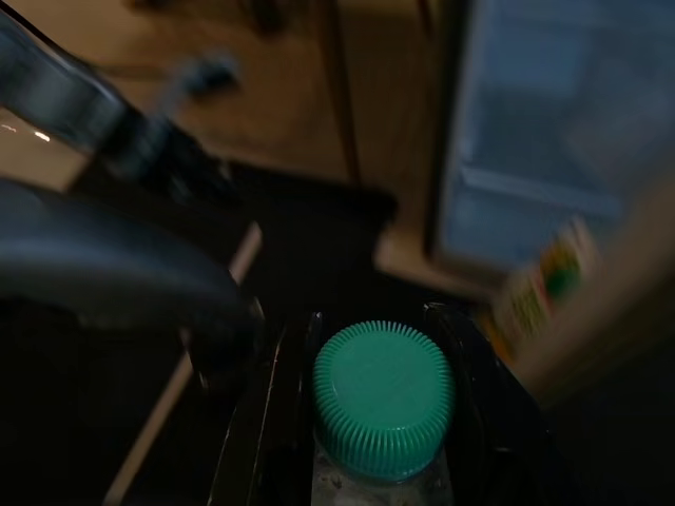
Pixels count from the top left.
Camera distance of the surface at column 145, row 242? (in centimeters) ~38.1cm
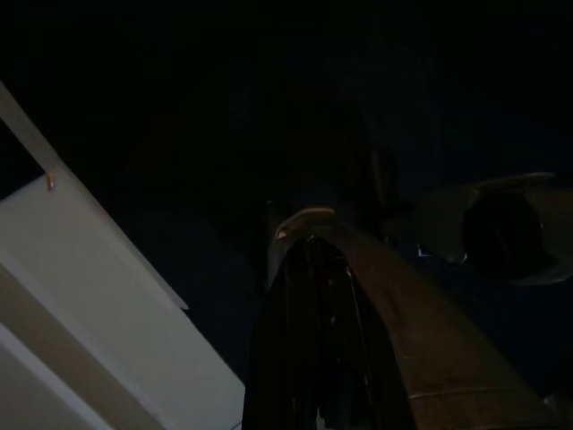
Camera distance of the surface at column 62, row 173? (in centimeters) ~54.7cm
